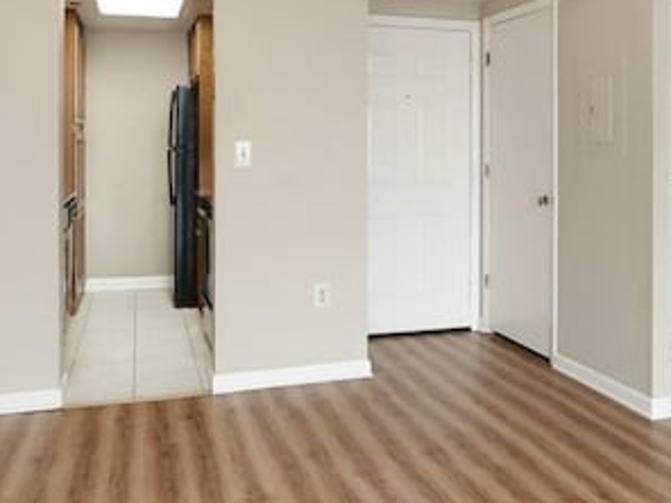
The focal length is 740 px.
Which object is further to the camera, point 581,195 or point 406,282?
point 406,282

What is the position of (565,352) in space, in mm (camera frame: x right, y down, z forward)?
(1268, 544, 4064)

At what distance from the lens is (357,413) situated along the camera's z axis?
3528mm

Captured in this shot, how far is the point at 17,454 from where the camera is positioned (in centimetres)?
314

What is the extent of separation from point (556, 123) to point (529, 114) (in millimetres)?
306

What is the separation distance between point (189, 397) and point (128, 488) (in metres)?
0.98

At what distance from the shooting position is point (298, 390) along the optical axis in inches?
152

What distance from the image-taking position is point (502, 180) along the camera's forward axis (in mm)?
4679

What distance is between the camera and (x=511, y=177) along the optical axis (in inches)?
180

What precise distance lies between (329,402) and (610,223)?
64.4 inches

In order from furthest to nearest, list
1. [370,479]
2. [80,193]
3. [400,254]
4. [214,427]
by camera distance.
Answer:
[80,193] > [400,254] > [214,427] > [370,479]

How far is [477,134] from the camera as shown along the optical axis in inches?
191

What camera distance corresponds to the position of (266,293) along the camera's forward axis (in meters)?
3.85

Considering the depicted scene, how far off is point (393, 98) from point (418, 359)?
164 cm

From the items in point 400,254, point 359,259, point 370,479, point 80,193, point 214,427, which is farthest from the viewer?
point 80,193

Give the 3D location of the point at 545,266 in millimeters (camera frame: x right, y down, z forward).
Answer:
(1219, 78, 4243)

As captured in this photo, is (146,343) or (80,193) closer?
(146,343)

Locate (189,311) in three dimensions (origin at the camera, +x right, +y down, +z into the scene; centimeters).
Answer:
(-110, 44, 580)

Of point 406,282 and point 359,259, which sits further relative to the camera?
point 406,282

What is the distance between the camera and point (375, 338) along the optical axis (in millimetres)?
4844

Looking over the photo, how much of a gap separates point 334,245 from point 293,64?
97 cm

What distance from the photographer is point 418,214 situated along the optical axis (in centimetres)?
483

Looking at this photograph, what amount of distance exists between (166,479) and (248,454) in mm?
350
